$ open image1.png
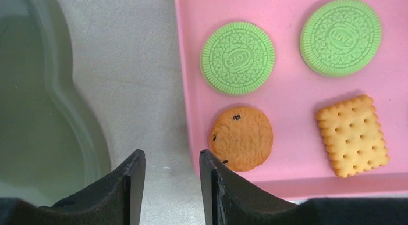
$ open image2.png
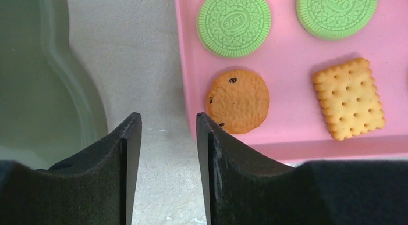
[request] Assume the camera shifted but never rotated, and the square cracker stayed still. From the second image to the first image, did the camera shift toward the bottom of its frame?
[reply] no
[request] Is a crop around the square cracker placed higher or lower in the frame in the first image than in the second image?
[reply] lower
